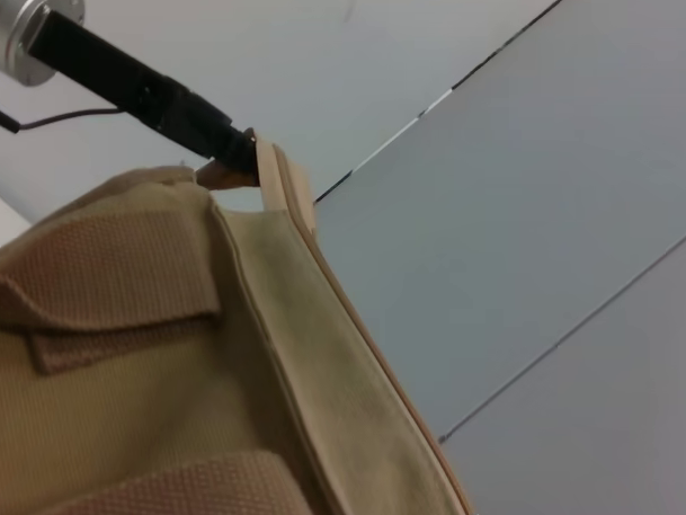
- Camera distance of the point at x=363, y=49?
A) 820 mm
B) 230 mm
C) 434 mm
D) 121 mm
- A
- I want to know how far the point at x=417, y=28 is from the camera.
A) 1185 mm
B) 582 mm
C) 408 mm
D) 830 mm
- D
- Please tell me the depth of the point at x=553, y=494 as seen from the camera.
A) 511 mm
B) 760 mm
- A
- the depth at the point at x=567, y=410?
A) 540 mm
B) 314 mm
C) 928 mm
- A
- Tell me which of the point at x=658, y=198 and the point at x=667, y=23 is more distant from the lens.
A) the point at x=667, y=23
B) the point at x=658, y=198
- A
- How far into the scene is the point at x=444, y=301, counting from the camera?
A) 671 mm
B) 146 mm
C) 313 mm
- A
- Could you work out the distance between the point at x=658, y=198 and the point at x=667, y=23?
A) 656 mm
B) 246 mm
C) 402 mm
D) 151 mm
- B
